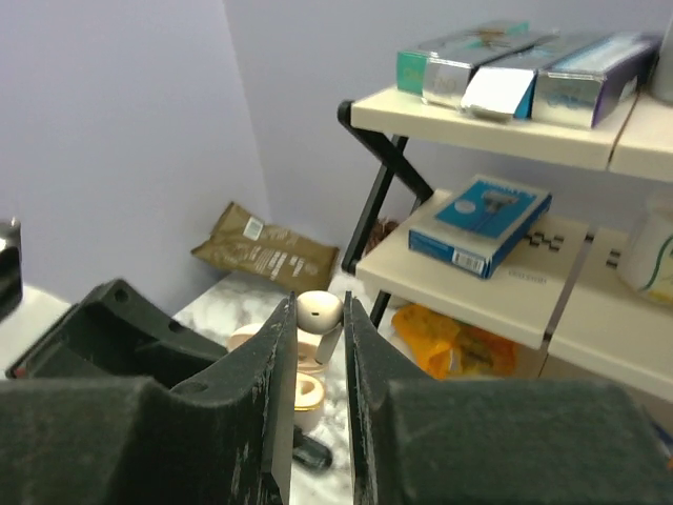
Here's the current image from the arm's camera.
Q: Which of the two, point (x=482, y=396) or point (x=231, y=302), is further from the camera?
A: Seen from the camera, of point (x=482, y=396) and point (x=231, y=302) the further one is point (x=231, y=302).
Q: For this image, determine the depth of point (x=333, y=302). Use centimeters.
A: From where the picture was taken, point (x=333, y=302) is about 14.1 centimetres away.
Q: How far off is point (x=64, y=298) from whoever took this picture? Use centimeters.
A: Seen from the camera, point (x=64, y=298) lies at a depth of 67.4 centimetres.
